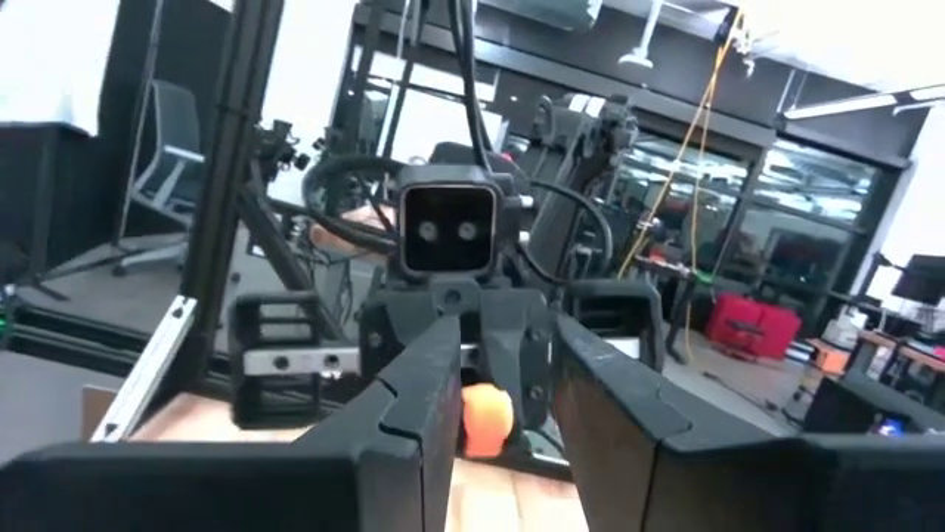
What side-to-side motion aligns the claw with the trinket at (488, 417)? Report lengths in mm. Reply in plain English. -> It comes to 6 mm left.
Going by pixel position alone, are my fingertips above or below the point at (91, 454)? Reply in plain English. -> The fingertips appear above the point at (91, 454) in the shot.
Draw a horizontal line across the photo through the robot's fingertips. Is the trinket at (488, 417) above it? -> No.
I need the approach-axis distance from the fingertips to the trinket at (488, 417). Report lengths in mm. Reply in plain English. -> I'd say 8 mm.
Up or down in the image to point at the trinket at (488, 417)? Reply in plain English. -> The gripper should go down.
